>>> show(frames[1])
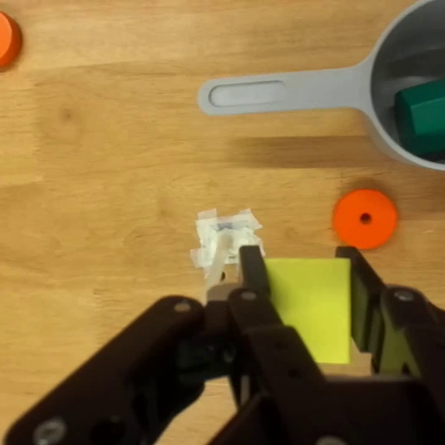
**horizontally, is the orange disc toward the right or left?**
right

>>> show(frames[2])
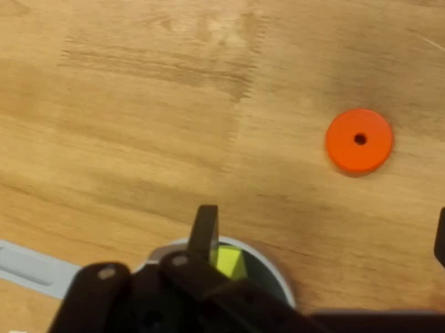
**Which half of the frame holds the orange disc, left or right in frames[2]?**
right

